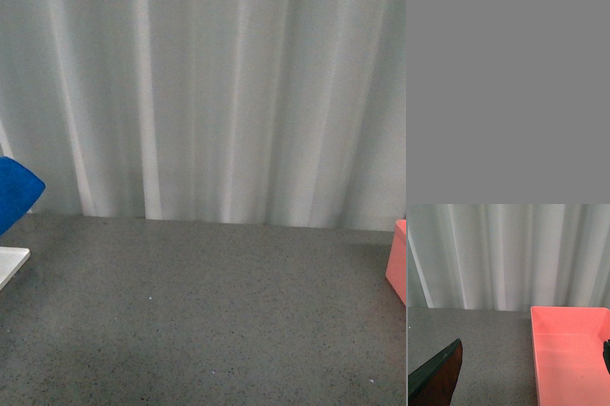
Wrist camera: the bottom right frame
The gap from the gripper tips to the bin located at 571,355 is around 42.1 centimeters.
